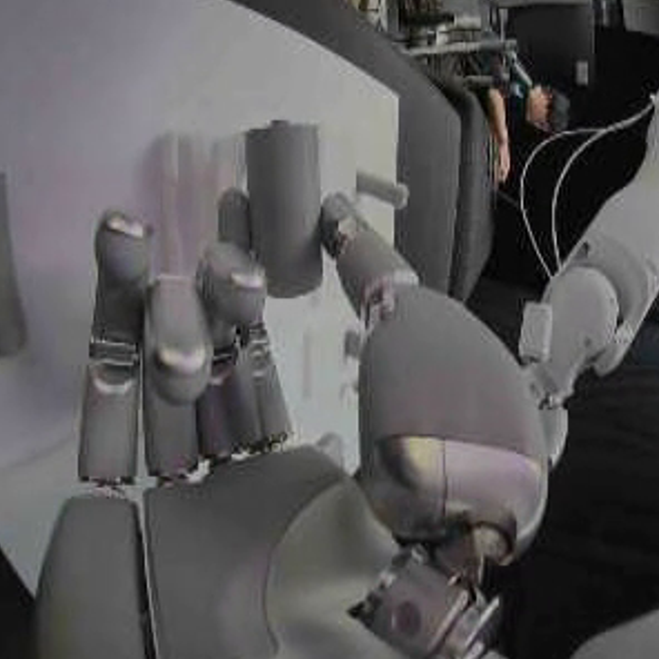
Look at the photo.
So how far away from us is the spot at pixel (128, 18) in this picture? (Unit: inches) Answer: I'd say 3.0 in.
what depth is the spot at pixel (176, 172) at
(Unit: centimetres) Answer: Roughly 10.8 cm.
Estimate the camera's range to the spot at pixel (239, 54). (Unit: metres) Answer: Around 0.125 m.
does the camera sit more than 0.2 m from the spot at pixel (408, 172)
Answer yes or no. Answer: Yes
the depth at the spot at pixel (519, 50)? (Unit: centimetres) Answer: Its depth is about 79.6 cm.
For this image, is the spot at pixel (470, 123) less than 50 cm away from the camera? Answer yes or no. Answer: No
